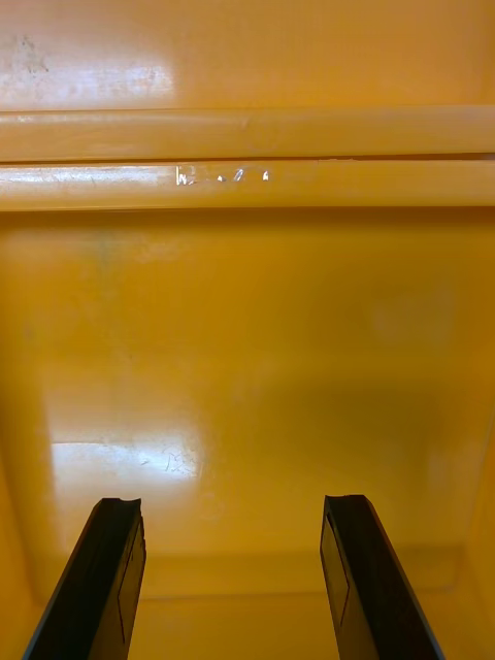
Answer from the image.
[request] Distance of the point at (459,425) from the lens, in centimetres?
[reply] 24.3
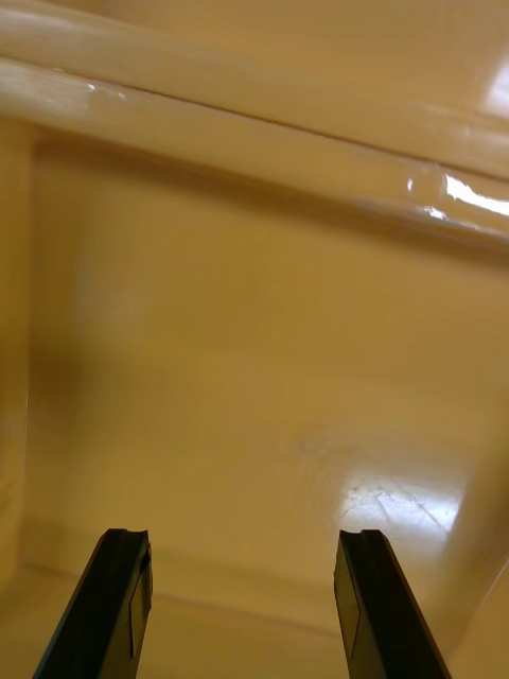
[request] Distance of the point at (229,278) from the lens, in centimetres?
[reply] 20.3
